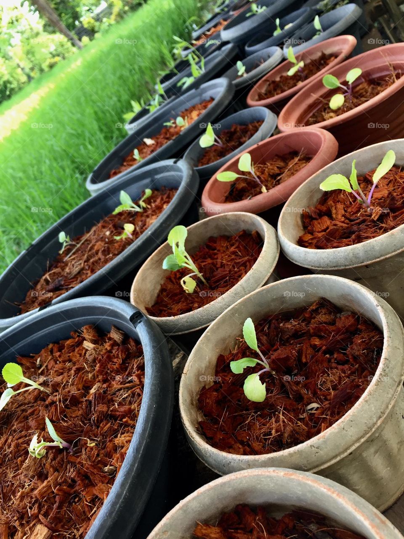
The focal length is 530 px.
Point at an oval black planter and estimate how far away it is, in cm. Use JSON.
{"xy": [157, 126], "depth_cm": 115.7}
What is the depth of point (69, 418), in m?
0.574
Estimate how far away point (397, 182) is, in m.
0.588
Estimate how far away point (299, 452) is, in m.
0.420
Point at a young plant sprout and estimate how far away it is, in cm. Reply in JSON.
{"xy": [240, 364], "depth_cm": 50.6}
